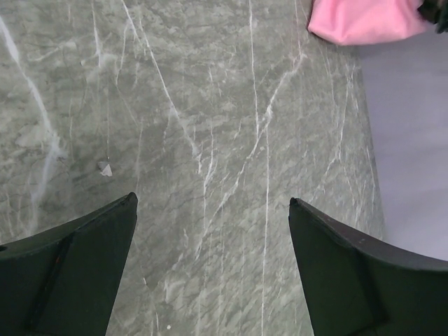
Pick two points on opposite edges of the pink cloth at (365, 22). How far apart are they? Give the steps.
Actual span ~ 19.1 cm
Opposite edges: (309, 22), (424, 22)
Span in the image = 424 - 309 = 115 px
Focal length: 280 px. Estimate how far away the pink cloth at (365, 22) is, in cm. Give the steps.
Depth = focal length * actual span / span in the image = 280 * 19.1 / 115 = 46.5 cm
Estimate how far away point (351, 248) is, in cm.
8.0
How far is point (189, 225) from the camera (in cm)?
28.0
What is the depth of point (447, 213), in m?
0.594
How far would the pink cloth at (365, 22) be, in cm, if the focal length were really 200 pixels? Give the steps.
Depth = focal length * actual span / span in the image = 200 * 19.1 / 115 = 33.2 cm
